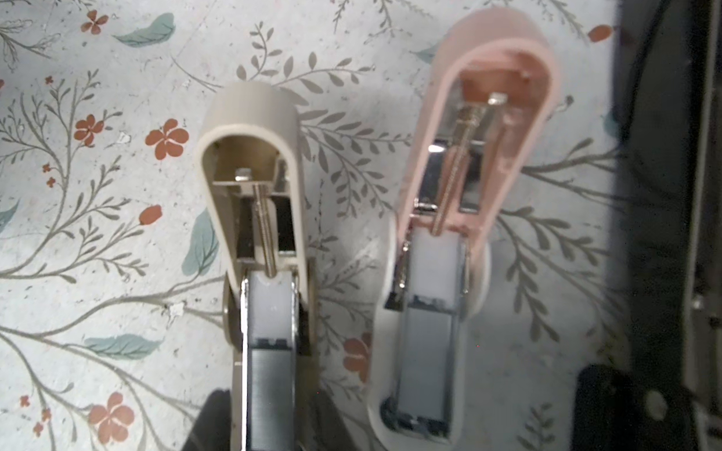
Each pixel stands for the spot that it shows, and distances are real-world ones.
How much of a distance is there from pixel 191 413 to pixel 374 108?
0.120 m

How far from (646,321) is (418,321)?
2.32 inches

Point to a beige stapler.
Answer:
(251, 133)

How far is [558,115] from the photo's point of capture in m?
0.155

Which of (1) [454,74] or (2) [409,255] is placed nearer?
(1) [454,74]

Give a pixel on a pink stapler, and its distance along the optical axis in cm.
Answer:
(492,91), 9.1 cm

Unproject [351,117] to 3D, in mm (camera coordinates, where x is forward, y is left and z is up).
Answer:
(149, 5, 39)

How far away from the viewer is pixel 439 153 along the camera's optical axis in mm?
106

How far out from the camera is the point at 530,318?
142 mm

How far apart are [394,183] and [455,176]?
3.8 cm

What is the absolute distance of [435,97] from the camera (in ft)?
0.286

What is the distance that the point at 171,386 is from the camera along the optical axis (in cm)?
12.7

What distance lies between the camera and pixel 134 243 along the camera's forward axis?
5.24 inches

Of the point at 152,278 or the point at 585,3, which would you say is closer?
the point at 152,278

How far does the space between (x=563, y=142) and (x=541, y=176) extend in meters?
0.014

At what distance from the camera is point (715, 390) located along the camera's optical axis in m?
0.115

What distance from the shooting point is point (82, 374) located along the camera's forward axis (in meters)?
0.124

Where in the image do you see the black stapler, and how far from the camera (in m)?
[721,212], 0.124 m

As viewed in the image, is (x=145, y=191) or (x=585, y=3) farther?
(x=585, y=3)

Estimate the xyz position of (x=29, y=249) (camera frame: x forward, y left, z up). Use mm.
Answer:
(129, 129, -10)
